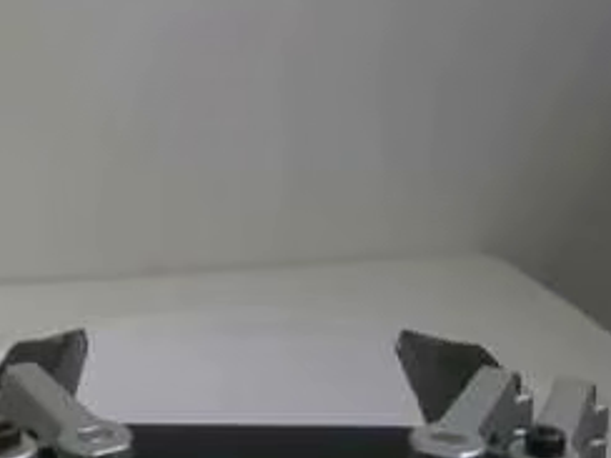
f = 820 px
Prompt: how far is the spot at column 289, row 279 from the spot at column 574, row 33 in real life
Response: roughly 29.0 cm

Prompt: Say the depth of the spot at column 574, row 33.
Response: roughly 64.9 cm

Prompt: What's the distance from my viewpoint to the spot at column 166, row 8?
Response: roughly 57.8 cm

